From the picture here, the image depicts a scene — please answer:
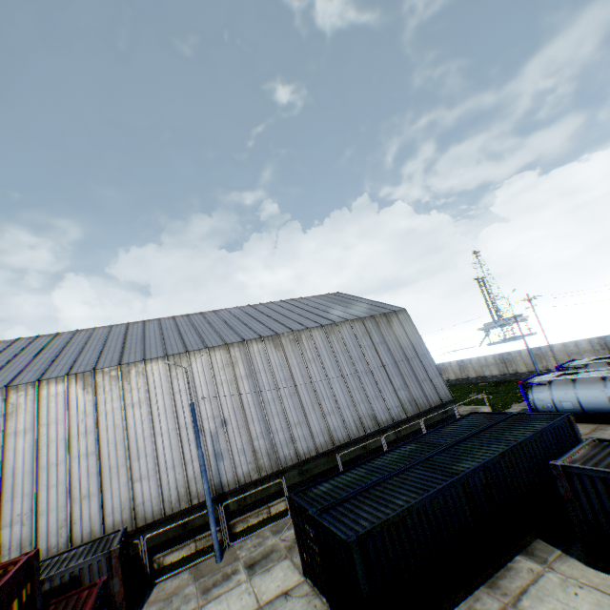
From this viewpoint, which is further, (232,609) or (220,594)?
(220,594)

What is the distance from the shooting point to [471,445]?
13.4m

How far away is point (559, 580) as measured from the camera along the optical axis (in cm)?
907

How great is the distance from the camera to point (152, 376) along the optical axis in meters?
21.0

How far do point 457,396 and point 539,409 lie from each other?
56.9 feet

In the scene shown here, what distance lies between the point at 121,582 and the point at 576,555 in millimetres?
16447

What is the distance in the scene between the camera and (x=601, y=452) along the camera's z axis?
987cm

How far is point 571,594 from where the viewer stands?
8.55m

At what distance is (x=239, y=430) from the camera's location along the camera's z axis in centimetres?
2102

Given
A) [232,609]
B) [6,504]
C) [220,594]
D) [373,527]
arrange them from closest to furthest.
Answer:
[373,527]
[232,609]
[220,594]
[6,504]

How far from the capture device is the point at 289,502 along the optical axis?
1296 centimetres

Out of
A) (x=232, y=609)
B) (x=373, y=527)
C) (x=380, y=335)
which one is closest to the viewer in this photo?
(x=373, y=527)

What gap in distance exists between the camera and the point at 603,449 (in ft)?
33.0

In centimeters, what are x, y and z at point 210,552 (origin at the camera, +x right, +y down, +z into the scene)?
(-508, 1325, 1634)

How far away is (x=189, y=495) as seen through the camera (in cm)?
1831

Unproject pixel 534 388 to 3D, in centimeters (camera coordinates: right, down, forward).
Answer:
(1677, 610, 2231)

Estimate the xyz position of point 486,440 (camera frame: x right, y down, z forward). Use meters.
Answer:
(8.03, 6.00, 13.48)

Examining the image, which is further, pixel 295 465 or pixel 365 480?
pixel 295 465

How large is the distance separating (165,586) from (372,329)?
74.2ft

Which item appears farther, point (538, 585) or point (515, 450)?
point (515, 450)

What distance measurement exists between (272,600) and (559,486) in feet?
35.7

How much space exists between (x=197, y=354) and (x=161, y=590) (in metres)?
12.9

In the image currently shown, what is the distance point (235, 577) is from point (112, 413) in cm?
1188
